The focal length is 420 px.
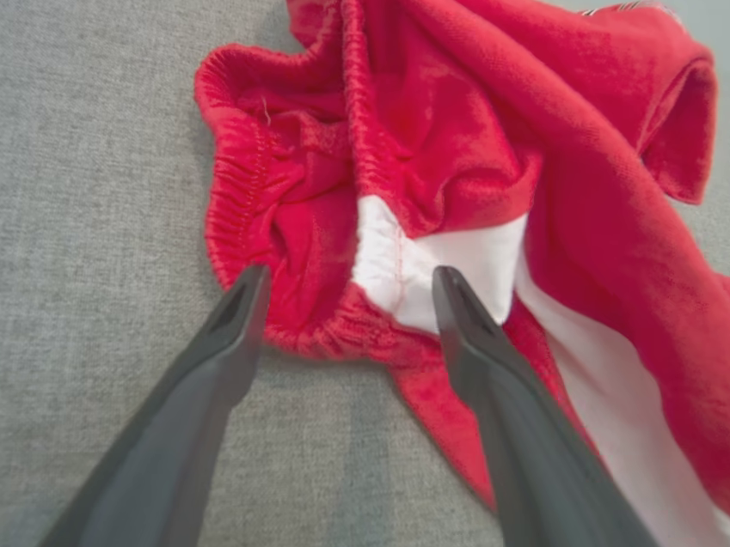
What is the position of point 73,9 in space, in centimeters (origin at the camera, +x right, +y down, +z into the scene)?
(-9.5, -8.6, 12.5)

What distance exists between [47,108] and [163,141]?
0.032 meters

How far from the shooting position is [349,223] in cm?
12.4

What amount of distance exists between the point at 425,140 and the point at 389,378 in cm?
7.0

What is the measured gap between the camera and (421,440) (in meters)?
0.126

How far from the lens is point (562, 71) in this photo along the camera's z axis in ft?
0.372

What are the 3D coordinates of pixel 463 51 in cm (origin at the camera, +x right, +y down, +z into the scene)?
(2.6, -5.9, 10.9)

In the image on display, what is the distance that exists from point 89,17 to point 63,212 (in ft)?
0.242

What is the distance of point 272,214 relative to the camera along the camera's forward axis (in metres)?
0.123

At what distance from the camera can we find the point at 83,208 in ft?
0.342

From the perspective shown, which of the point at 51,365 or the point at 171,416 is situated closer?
the point at 171,416

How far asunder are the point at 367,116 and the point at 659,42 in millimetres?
77

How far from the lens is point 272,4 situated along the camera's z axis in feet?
0.543

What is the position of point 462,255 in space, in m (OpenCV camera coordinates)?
(0.026, -0.005, 0.115)

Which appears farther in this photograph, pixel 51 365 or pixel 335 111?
pixel 335 111

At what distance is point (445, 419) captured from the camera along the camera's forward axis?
0.412 feet

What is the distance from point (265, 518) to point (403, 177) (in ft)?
0.315

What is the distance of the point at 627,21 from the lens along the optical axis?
0.372 feet

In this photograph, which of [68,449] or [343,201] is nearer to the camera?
[68,449]

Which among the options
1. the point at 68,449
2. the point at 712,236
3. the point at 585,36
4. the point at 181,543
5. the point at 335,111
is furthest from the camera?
the point at 712,236

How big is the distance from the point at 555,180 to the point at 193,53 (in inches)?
4.89

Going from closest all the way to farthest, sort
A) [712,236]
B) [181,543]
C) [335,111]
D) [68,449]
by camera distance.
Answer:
[181,543] < [68,449] < [335,111] < [712,236]

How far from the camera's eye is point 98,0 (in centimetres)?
13.0
